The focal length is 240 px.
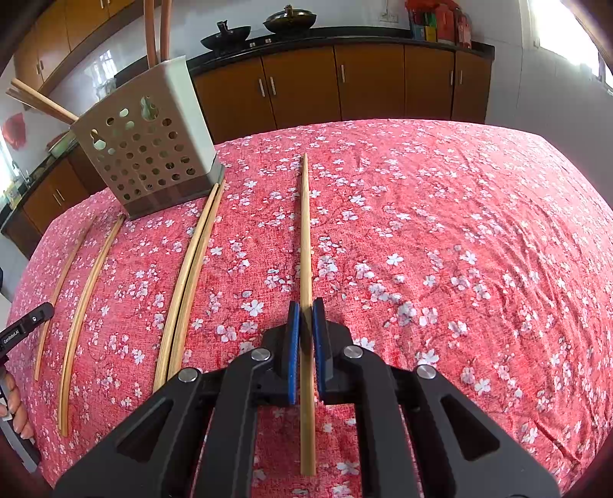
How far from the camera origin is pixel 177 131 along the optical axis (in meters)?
0.168

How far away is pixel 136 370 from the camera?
113 millimetres

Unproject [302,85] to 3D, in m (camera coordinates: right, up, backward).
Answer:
(-0.017, 0.870, -1.041)

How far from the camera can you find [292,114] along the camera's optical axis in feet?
3.836

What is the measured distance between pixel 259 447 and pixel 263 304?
0.275 feet

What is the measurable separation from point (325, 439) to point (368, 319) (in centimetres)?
6.9

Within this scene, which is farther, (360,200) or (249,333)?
(360,200)

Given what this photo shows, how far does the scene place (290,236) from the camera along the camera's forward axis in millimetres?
170

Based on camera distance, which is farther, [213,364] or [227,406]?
[213,364]

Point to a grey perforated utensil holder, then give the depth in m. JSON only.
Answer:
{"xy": [149, 153], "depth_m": 0.175}

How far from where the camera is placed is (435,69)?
3.132ft

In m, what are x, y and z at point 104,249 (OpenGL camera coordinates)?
(-0.227, -0.001, -0.195)

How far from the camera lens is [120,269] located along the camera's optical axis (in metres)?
0.176

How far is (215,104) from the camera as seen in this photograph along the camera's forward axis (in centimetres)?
104.1

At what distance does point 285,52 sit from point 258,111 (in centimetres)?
37.1

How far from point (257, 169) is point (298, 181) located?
0.185ft

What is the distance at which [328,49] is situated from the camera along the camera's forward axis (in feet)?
2.923

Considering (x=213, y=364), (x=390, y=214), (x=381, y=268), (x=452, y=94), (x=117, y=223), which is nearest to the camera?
(x=213, y=364)

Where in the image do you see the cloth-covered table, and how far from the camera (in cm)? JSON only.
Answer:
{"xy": [459, 229], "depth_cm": 15.1}
